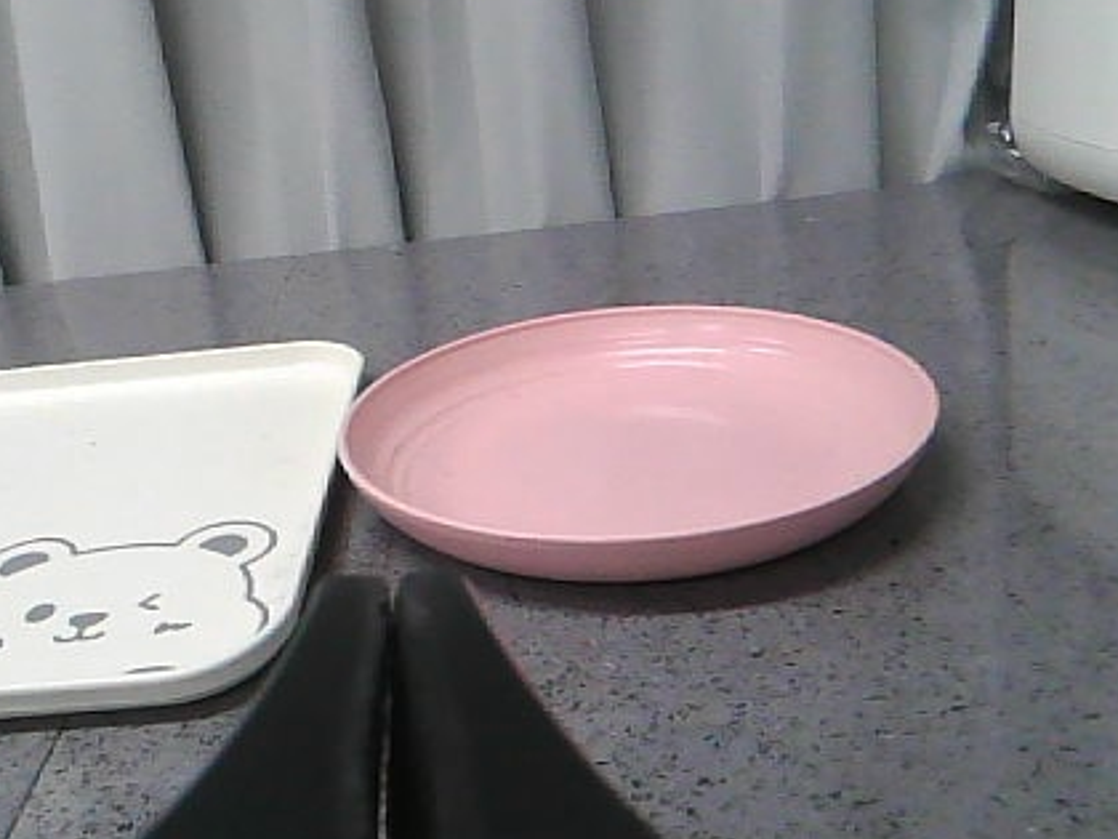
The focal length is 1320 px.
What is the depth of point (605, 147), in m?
0.799
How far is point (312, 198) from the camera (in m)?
0.816
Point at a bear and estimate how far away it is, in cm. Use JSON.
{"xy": [54, 611], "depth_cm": 41.5}
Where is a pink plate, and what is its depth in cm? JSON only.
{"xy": [680, 438], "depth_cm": 47.1}
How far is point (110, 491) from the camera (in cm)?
49.6
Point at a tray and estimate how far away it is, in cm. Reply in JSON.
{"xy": [83, 536], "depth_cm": 46.2}
